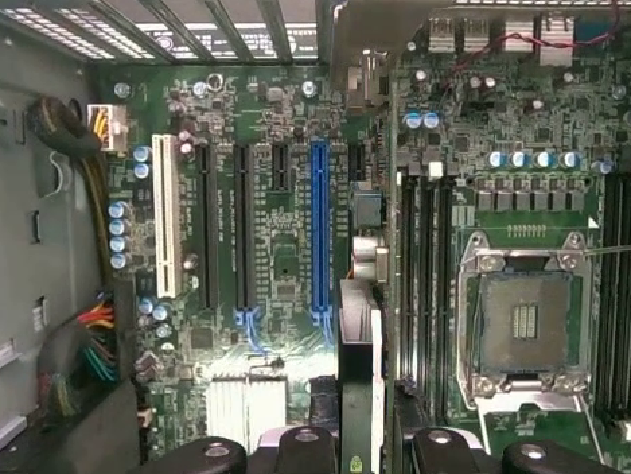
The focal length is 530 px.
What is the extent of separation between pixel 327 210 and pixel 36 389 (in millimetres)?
161

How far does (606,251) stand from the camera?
0.881 feet

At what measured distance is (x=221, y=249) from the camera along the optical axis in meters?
0.29

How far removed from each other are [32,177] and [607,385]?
1.040 feet

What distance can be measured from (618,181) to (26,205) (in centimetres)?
29.6

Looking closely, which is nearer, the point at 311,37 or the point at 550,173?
the point at 311,37

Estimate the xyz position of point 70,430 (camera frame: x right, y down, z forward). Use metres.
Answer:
(-0.100, 0.079, 0.222)

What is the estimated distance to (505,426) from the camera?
30.3 centimetres

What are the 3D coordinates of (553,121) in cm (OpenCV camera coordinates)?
(13.1, -6.3, 28.4)

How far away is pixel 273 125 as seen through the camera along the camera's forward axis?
28.8 centimetres

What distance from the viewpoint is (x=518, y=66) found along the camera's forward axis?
0.920ft

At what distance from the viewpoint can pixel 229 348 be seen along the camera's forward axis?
30.0 cm

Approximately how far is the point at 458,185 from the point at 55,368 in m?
0.22

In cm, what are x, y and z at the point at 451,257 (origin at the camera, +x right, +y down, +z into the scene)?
(7.6, 1.2, 29.2)

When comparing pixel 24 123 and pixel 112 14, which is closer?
pixel 112 14

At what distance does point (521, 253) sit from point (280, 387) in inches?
6.02

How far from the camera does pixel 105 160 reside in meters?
0.29

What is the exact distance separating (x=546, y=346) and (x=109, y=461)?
0.24m

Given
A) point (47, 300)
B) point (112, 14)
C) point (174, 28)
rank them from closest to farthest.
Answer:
point (112, 14) < point (174, 28) < point (47, 300)

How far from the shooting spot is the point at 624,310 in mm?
292

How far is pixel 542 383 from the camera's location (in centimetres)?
29.7

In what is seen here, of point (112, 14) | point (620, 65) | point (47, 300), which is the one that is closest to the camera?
point (112, 14)
